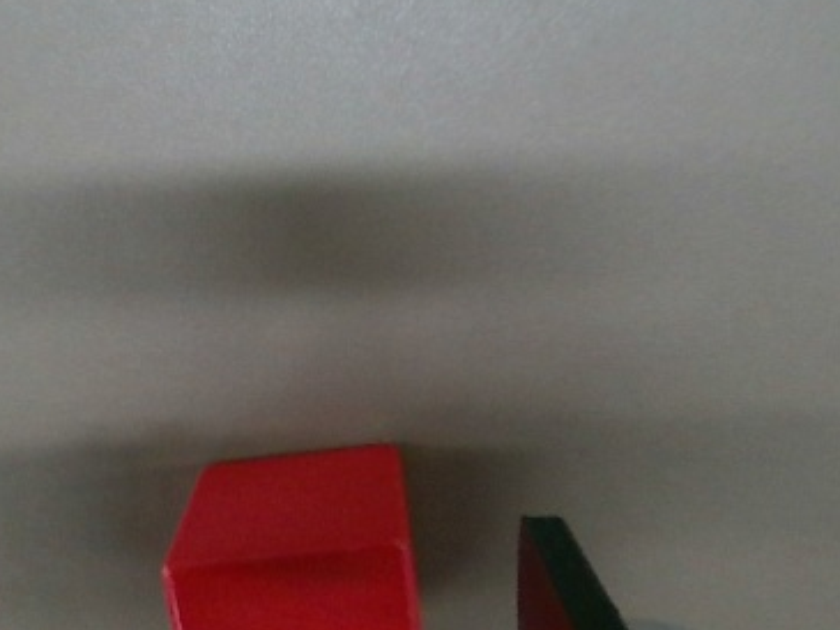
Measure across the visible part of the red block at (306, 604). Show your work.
True size: about 4.9 cm
Edge pixels: (173, 620), (416, 591)
Apparent size = sqrt((416 - 173)^2 + (620 - 591)^2) = 245 px
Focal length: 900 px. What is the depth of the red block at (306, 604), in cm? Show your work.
Distance = focal length * true size / apparent size = 900 * 4.9 / 245 = 18.0 cm
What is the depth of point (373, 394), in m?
0.221
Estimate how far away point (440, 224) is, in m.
0.216
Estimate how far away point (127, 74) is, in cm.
21.3
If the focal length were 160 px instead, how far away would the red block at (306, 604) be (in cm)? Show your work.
Distance = focal length * true size / apparent size = 160 * 4.9 / 245 = 3.2 cm
